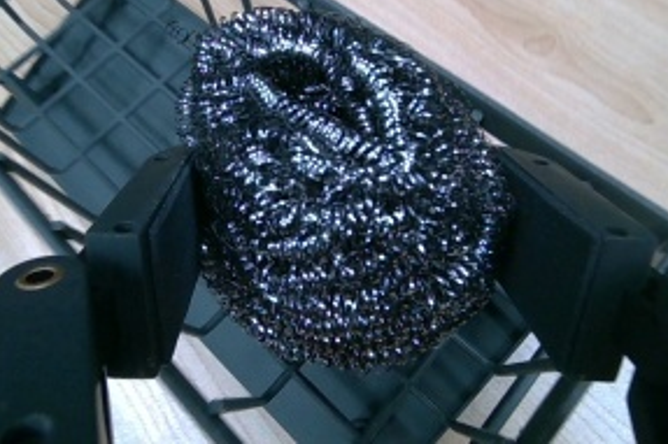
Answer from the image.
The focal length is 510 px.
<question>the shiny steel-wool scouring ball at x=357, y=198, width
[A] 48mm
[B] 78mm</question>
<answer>A</answer>
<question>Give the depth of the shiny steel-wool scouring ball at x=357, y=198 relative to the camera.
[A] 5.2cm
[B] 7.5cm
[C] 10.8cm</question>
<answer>B</answer>
